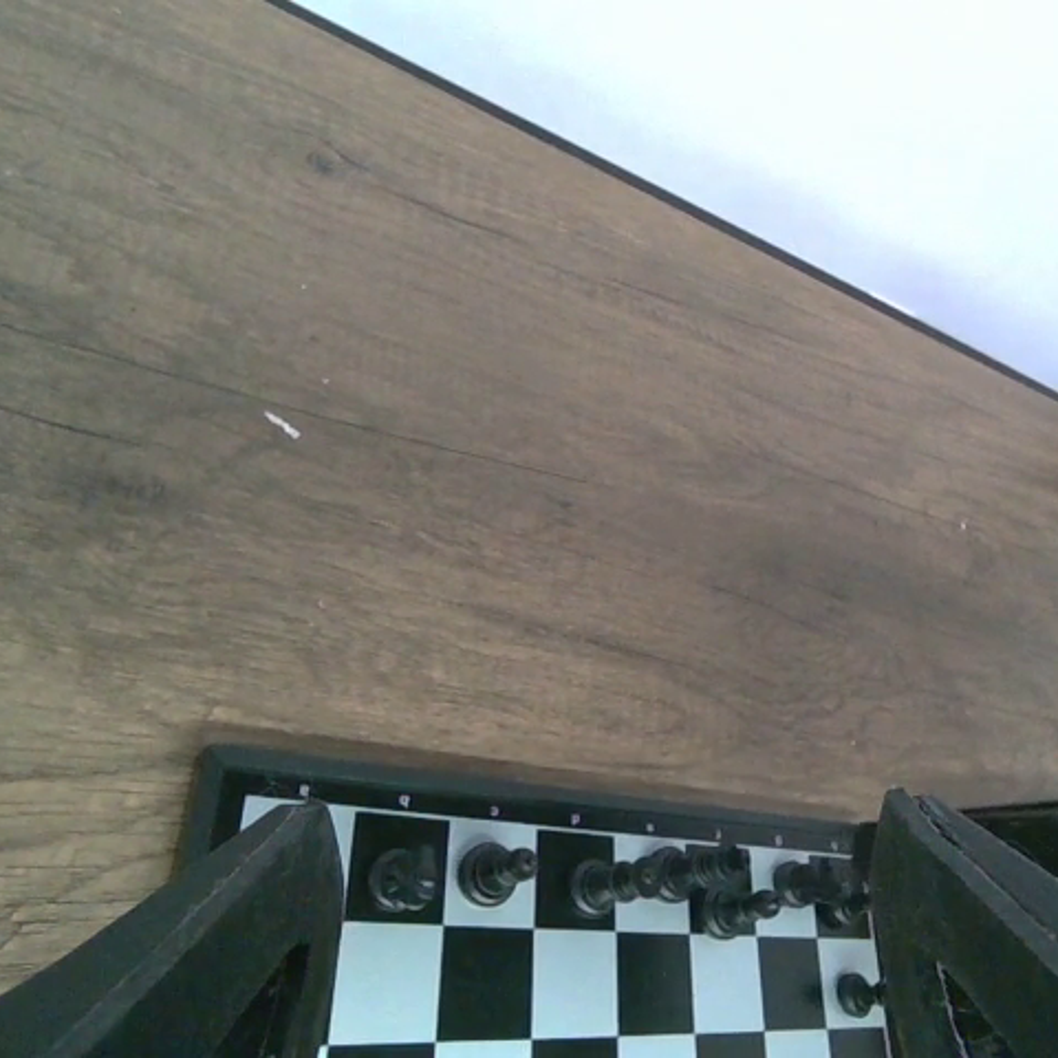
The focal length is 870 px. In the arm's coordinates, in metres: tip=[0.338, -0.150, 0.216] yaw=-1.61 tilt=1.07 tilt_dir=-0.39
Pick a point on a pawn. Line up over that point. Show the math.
Pawn: at (490, 871)
Spot straight below the gripper: (224, 968)
Offset right in the image ≈ 0.069 m
Offset up in the image ≈ 0.029 m
Image right, in the arm's axes = (cos(yaw), sin(yaw)) = (cos(-1.61), sin(-1.61)) = (-0.039, -0.999)
Image up, in the arm's axes = (-sin(yaw), cos(yaw)) = (0.999, -0.039)
Move = offset right * image right + offset up * image up = 0.069 * (-0.039, -0.999) + 0.029 * (0.999, -0.039) = (0.026, -0.070) m
Target = tip + move = (0.338, -0.150) + (0.026, -0.070) = (0.364, -0.220) m
Distance to move = sqrt(0.026^2 + (-0.070)^2) = 0.075 m
Lined up to begin with (within 0.02 m)? 0.075 >= 0.02, so no
